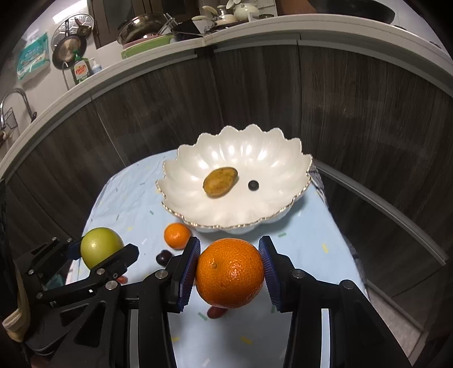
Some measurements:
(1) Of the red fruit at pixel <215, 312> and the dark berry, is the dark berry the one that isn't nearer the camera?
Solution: yes
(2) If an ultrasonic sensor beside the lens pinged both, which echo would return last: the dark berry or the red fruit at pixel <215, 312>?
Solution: the dark berry
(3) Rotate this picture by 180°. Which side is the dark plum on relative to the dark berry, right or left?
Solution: right
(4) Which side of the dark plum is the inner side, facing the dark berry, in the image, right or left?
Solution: right
